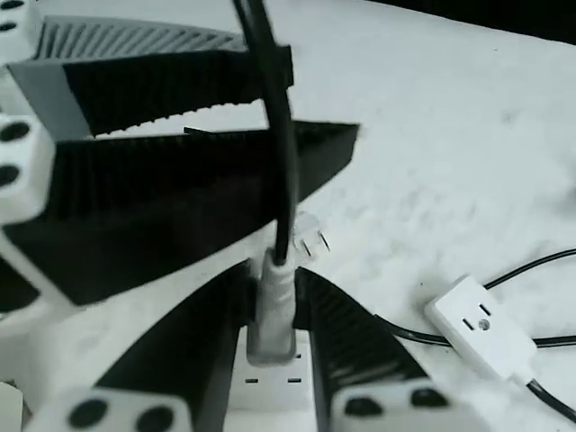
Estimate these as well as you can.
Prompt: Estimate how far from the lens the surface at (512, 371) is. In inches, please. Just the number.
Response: 8.0

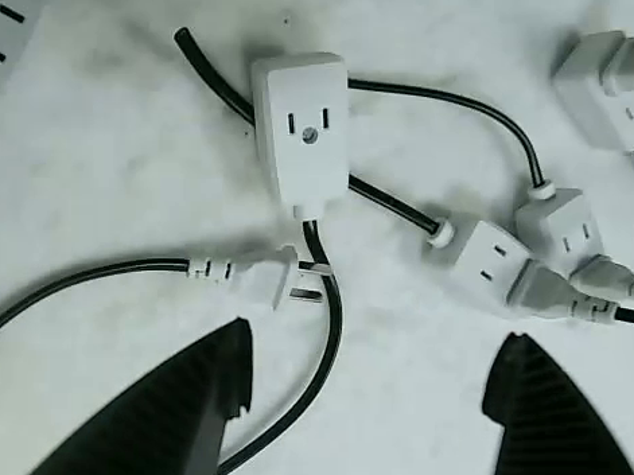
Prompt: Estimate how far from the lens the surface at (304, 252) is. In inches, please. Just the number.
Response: 9.4

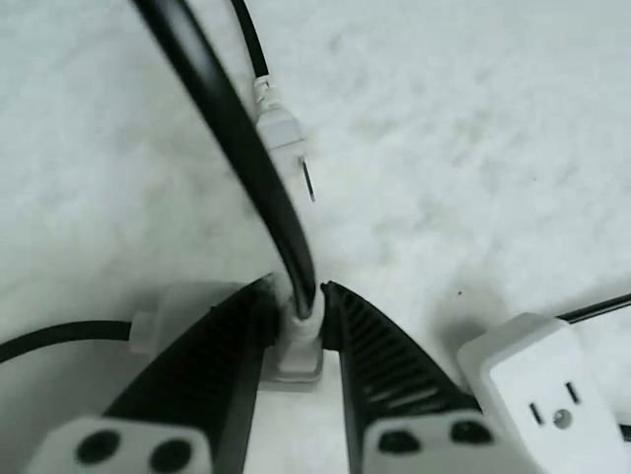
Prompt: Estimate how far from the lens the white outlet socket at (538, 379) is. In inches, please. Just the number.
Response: 4.9

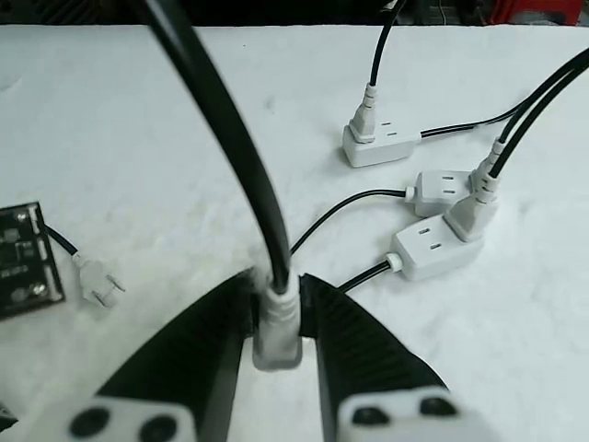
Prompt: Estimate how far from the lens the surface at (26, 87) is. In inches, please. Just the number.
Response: 16.4

